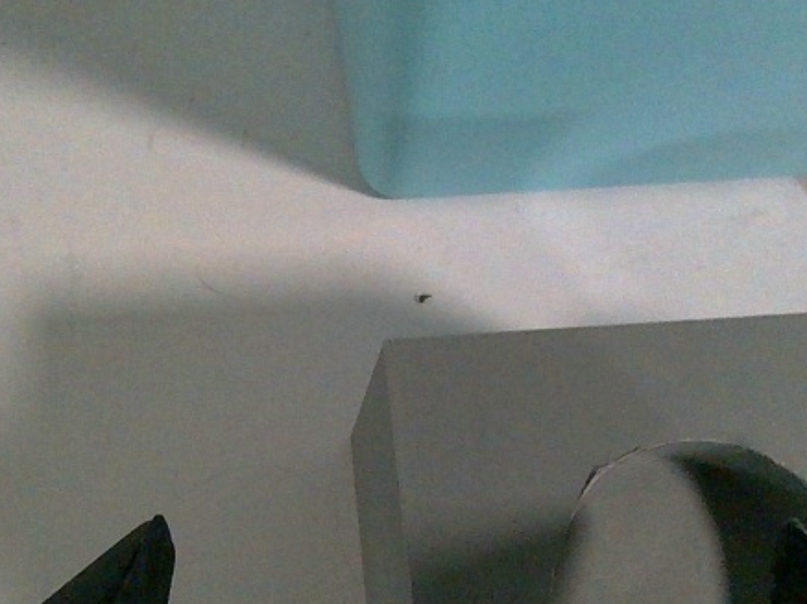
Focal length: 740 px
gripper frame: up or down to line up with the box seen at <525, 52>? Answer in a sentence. Move up.
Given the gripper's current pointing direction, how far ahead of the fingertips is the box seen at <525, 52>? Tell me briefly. 7.4 centimetres or so.
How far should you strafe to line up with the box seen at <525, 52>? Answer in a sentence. It comes to 1.7 centimetres right.
